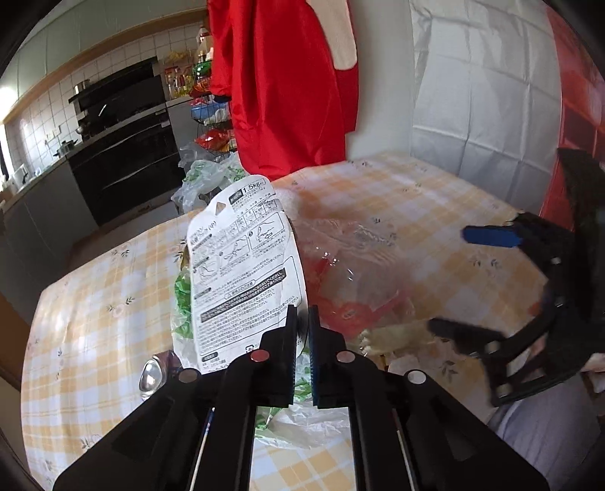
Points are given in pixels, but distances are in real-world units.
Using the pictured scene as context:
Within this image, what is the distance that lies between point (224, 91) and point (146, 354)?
59.5 cm

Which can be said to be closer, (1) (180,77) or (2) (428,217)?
(2) (428,217)

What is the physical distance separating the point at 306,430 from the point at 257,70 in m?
0.56

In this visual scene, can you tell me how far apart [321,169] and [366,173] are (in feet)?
0.38

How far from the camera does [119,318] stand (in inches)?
10.71

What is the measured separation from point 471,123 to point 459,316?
0.68m

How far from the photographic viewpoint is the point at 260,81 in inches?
15.17

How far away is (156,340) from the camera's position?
24.7 centimetres

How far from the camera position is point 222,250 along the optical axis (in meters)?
0.19

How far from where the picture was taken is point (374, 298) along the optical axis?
20.7 cm

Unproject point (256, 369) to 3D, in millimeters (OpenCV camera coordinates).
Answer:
(-15, 41, 73)

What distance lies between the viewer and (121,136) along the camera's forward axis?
1168 mm

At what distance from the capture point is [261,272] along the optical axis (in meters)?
0.16

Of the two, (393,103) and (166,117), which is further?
(166,117)

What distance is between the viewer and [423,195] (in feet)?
1.49

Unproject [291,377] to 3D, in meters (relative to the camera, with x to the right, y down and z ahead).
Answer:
(-0.003, 0.046, 0.075)

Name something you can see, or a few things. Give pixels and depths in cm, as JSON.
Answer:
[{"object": "dark oven", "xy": [129, 151], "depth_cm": 127.6}, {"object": "white printed package card", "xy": [246, 272], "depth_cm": 16.6}, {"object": "checked tablecloth", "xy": [435, 212], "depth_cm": 40.5}, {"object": "red garment", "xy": [287, 87], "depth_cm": 40.9}, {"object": "crushed silver can", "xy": [153, 374], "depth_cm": 19.5}]

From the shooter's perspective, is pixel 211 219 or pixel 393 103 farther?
pixel 393 103
